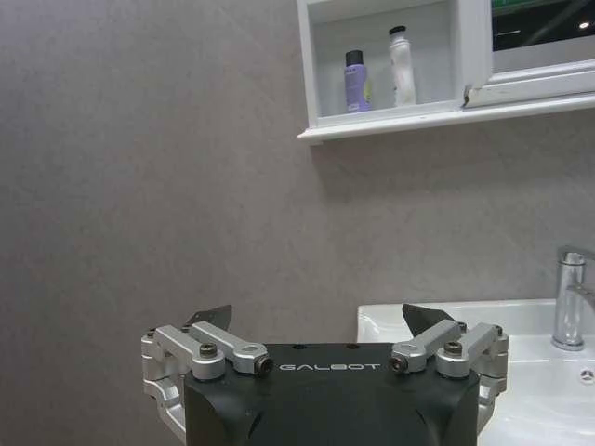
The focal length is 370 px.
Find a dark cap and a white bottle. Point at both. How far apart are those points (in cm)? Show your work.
Dark cap: pixel (354, 59), depth ≈ 69.3 cm
White bottle: pixel (403, 66), depth ≈ 66.4 cm
Gap in the image plane ≈ 8.8 cm
Depth gap = 69.3 − 66.4 = 2.9 cm
Distance = √(gap in the image plane² + depth gap²) = √(8.8² + 2.9²) = 9.3 cm
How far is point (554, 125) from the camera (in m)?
0.696
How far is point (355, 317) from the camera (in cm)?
83.1
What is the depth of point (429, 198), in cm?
76.1
